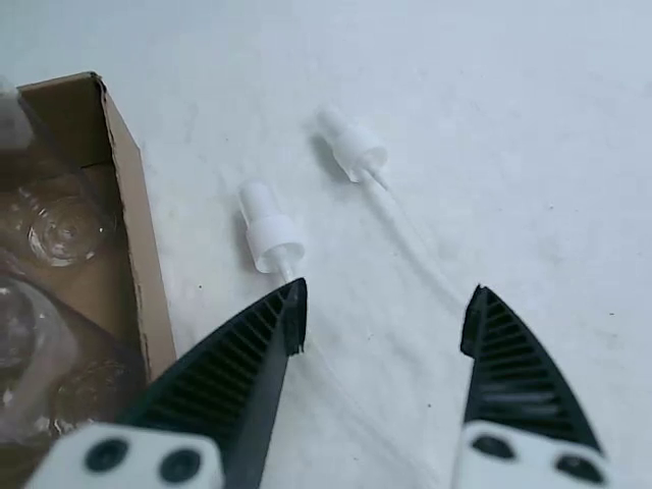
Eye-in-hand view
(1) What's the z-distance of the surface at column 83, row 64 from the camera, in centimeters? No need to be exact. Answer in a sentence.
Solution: From the viewpoint of this photo, the surface at column 83, row 64 is 30 cm away.
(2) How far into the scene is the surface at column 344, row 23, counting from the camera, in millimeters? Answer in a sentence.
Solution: The surface at column 344, row 23 is at a depth of 327 mm.
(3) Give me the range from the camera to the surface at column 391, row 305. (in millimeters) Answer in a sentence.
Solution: The z-distance from the camera to the surface at column 391, row 305 is 214 mm.
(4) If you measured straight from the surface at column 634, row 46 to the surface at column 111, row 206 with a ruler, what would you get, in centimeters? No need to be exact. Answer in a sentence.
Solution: Measured point to point, the surface at column 634, row 46 and the surface at column 111, row 206 are 35 cm apart.
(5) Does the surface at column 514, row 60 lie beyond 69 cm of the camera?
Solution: no
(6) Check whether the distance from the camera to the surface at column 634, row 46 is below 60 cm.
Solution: yes
